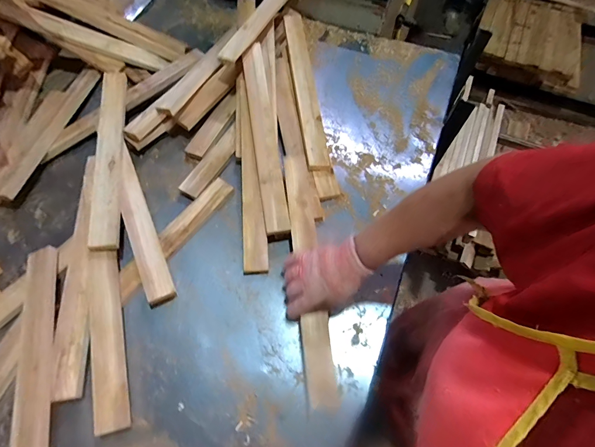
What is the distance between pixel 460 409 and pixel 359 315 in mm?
396

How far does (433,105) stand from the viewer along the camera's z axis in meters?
0.885

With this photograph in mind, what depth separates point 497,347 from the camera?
0.238 metres

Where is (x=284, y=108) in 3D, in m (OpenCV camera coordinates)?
(-0.033, -0.302, 0.855)

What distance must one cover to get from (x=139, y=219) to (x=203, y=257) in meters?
0.150

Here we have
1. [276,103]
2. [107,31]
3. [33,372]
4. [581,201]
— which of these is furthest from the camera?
[107,31]

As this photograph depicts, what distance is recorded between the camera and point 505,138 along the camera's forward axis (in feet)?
3.667

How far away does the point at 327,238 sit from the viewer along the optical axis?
0.693 meters

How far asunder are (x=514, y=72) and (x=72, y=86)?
2013 millimetres

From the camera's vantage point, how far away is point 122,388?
1.813 ft

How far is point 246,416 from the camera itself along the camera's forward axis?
21.63 inches

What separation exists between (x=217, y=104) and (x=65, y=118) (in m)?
0.404

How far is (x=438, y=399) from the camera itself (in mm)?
259

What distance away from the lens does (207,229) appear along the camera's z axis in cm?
71.0

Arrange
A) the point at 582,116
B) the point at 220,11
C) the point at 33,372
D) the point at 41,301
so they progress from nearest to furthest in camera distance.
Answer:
the point at 33,372
the point at 41,301
the point at 220,11
the point at 582,116

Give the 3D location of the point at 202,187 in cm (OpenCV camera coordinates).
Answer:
(-21.6, -8.2, 74.0)

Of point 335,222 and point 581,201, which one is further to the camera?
point 335,222

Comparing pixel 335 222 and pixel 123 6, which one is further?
pixel 123 6

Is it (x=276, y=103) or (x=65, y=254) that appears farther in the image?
(x=276, y=103)

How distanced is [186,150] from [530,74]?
73.67 inches

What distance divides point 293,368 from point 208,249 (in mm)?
294

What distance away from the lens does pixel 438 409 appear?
0.256 m

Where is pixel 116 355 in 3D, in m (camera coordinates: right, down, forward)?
(-0.320, 0.233, 0.575)
